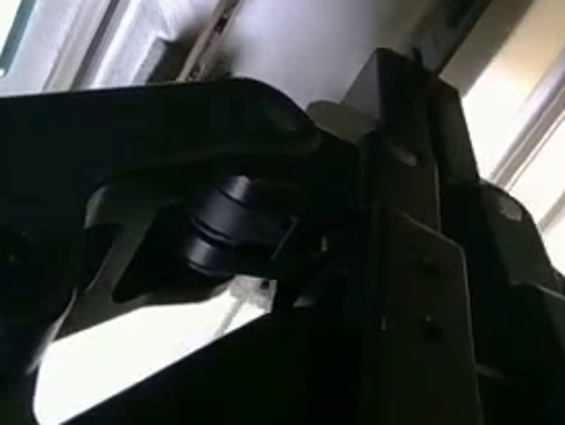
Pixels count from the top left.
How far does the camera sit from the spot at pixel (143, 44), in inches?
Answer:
7 inches
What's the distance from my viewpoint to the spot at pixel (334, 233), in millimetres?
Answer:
104 millimetres
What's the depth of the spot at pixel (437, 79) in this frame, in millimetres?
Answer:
141 millimetres
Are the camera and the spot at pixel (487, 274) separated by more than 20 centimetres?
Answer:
Nope
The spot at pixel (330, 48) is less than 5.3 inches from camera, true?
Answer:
Nope
